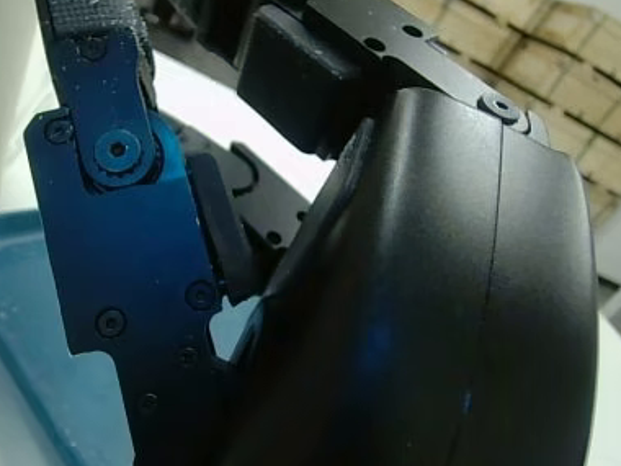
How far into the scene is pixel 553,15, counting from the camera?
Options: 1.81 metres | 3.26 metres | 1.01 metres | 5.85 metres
3.26 metres

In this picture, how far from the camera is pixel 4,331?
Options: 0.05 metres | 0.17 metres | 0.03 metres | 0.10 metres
0.17 metres

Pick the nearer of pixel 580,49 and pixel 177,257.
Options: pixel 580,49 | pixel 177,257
pixel 177,257

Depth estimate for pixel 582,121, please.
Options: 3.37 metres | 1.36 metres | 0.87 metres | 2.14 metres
3.37 metres

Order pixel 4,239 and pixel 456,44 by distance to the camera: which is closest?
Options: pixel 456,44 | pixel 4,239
pixel 4,239

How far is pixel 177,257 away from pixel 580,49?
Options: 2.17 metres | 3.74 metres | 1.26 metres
3.74 metres

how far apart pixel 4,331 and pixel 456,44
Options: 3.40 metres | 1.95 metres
3.40 metres

